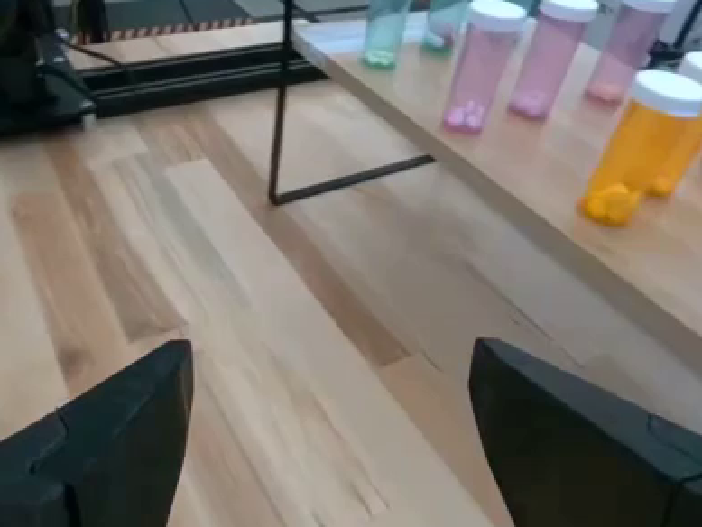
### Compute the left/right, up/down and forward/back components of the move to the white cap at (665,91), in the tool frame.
The TCP reaches the white cap at (665,91) after a tool-frame translation of 13.9 centimeters to the right, 4.0 centimeters up and 13.7 centimeters forward.

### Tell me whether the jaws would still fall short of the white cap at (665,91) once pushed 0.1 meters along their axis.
Yep

